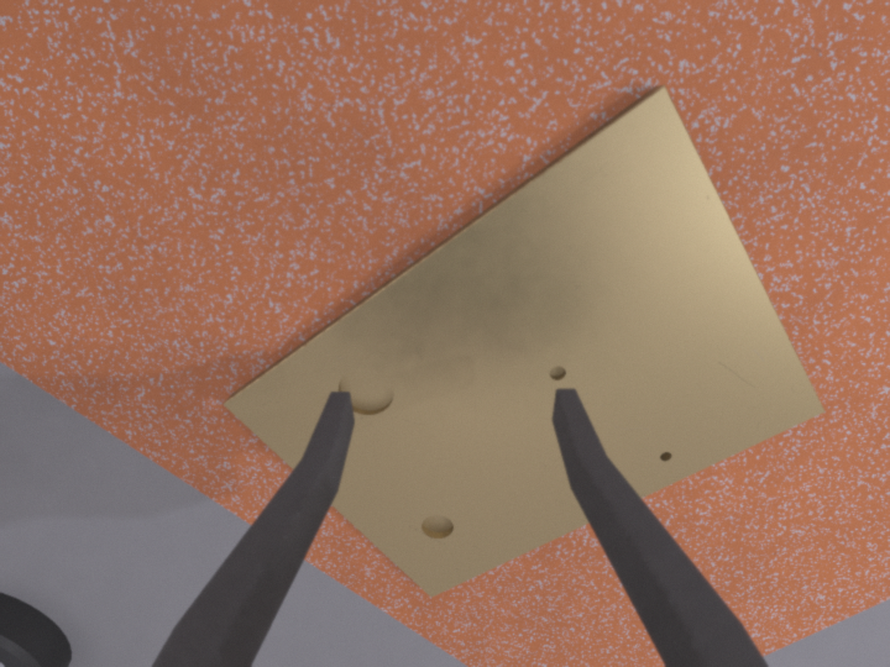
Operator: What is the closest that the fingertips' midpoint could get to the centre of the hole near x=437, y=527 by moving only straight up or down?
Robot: 8.9 centimetres.
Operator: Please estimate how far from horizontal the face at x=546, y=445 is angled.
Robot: 0 degrees.
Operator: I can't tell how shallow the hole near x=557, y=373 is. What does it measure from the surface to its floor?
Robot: 0.3 centimetres.
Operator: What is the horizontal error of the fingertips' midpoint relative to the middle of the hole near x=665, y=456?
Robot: 10.0 centimetres.
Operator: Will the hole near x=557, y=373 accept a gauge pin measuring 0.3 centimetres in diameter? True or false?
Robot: True.
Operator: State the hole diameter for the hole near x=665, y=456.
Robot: 0.5 centimetres.
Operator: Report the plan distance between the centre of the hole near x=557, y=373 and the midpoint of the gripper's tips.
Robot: 4.1 centimetres.
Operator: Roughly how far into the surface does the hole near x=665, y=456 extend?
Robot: 0.4 centimetres.
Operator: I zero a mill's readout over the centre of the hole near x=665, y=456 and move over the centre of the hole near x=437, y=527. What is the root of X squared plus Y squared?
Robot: 10.6 centimetres.
